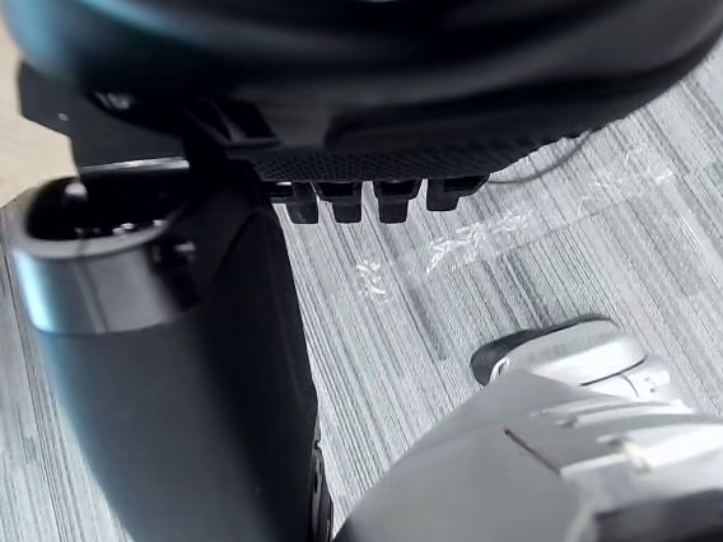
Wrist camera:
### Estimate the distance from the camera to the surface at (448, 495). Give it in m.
0.090

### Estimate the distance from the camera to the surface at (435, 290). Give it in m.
0.609

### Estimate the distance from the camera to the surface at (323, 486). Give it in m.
0.087

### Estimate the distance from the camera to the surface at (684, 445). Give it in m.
0.092

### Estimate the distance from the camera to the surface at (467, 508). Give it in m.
0.084

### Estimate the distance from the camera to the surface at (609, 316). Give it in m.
0.535

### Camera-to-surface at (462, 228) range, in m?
0.608

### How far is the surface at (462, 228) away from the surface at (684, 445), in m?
0.534

